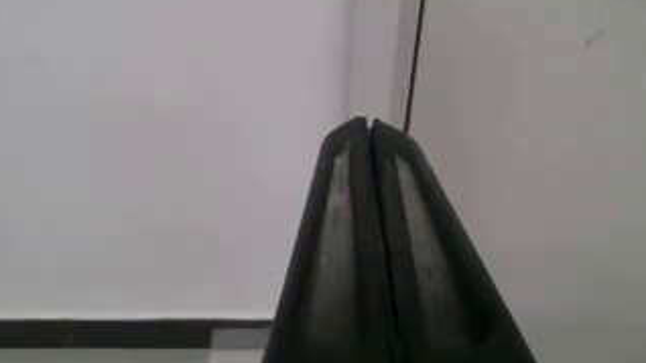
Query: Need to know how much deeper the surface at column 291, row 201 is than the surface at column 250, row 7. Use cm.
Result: 16.1 centimeters
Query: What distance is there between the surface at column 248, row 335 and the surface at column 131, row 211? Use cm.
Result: 26.9 centimeters
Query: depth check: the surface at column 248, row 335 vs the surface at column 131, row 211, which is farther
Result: The surface at column 248, row 335
